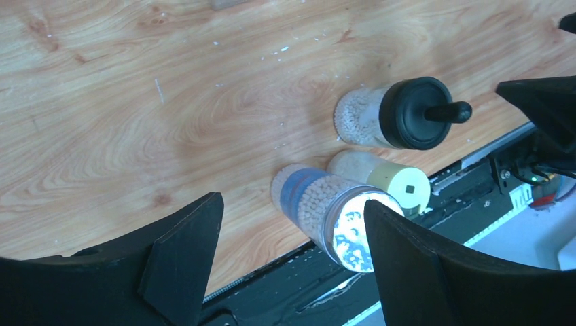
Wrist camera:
Compared with the surface at (496,236), is the surface at (347,171) closer to the camera? Answer in JSON.
Answer:
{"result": true}
How far is the surface at (496,236) located from the surface at (168,249)? In m, please. Answer in JSON.
Answer:
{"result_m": 0.519}
Is the surface at (553,282) set back farther from the camera than the surface at (518,167)? Answer in JSON.
Answer:
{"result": false}
Who is nearer to the camera, the surface at (140,233) or the surface at (228,133)? Answer in JSON.
Answer:
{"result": "surface at (140,233)"}
